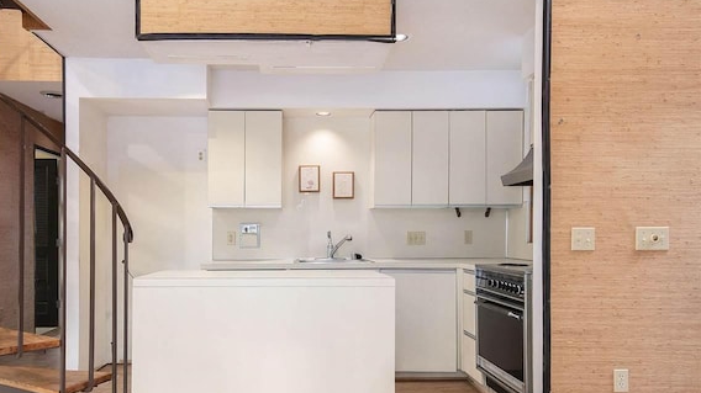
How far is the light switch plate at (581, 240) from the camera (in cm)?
275.6
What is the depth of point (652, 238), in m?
2.750
